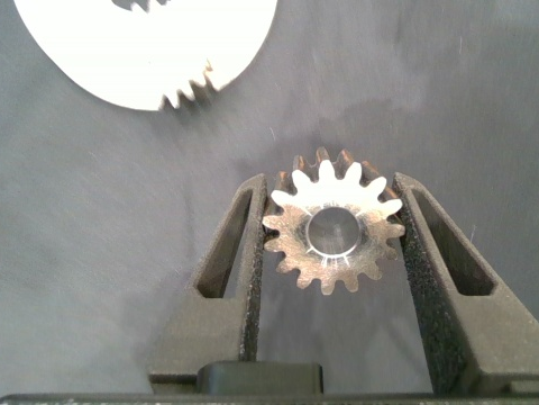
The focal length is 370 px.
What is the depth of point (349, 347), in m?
0.21
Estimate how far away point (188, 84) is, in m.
0.19
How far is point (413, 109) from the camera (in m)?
0.20
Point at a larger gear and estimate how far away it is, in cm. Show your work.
Pixel: (144, 56)
Endpoints: (47, 55), (255, 55)
Span in the image = 255 - 47 = 208 px
Actual span ≈ 11.1 cm
Distance = focal length × actual span / span in the image = 370 × 11.1 / 208 = 19.7 cm
